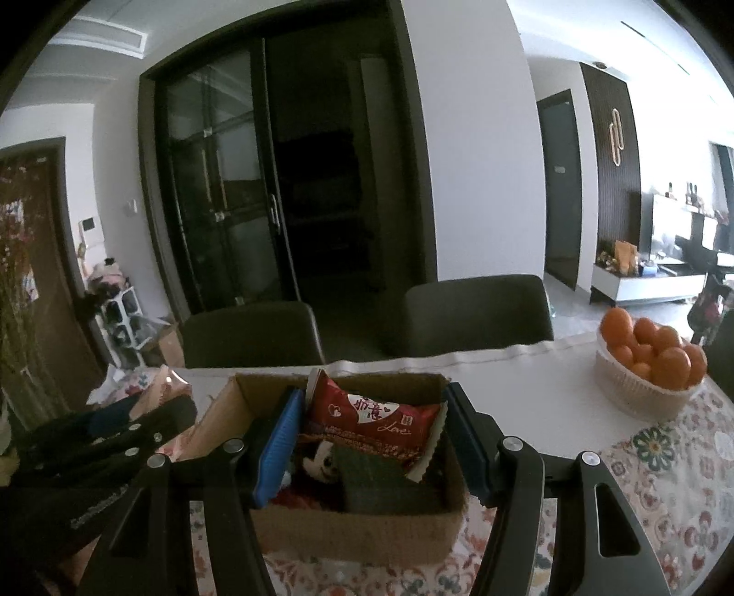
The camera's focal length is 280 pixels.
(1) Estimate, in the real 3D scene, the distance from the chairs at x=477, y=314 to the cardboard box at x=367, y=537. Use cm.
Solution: That's roughly 51.3 centimeters.
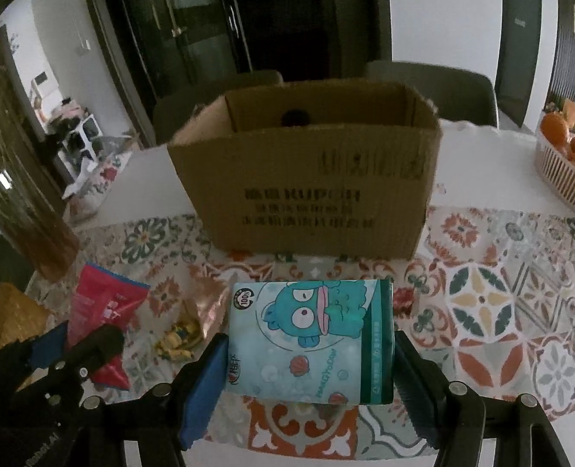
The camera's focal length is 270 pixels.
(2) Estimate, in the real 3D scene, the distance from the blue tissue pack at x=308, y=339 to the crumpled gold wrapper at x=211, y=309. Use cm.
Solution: That's roughly 16.3 centimeters.
